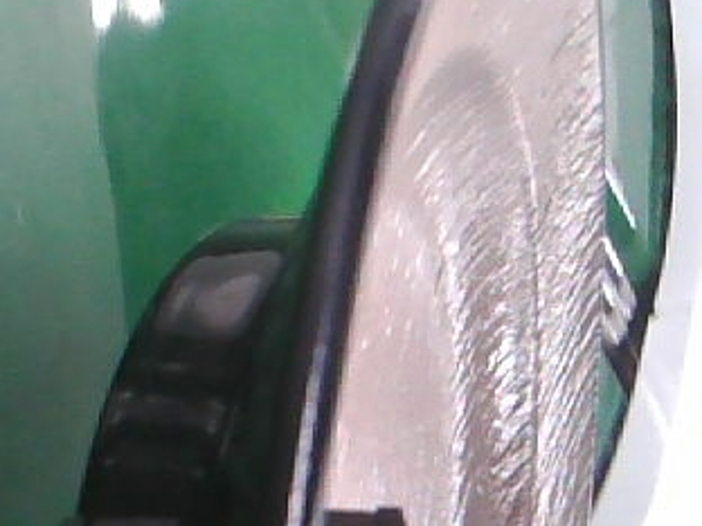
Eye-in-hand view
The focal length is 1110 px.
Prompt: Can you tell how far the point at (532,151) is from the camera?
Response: 24 centimeters.

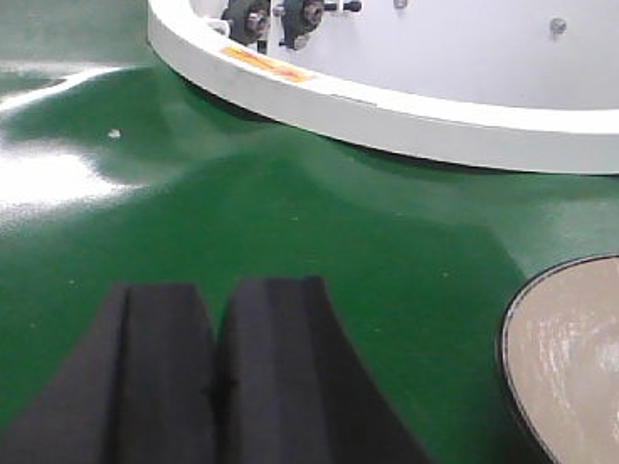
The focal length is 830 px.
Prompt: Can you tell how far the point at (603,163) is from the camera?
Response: 60 centimeters.

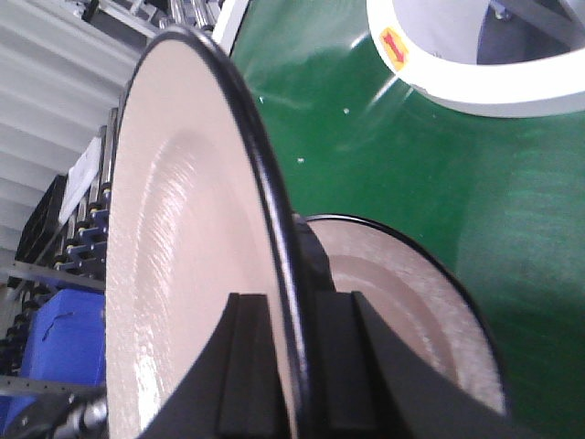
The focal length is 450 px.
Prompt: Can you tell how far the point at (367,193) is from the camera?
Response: 60 centimeters.

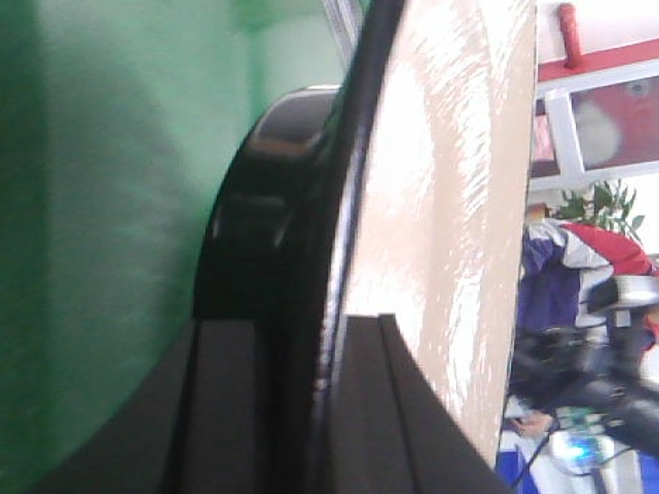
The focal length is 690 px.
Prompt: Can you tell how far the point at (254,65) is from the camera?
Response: 45 centimeters.

